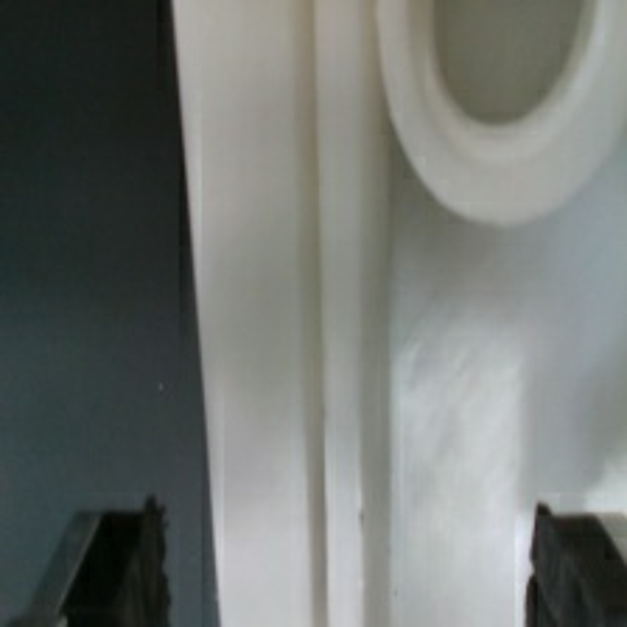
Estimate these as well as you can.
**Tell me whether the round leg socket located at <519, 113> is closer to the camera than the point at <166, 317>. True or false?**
true

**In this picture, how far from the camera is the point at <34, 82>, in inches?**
4.7 in

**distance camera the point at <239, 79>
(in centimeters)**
7.0 cm

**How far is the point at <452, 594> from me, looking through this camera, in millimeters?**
103 mm

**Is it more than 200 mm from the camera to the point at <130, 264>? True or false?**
false

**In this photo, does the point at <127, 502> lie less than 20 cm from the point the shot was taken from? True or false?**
true

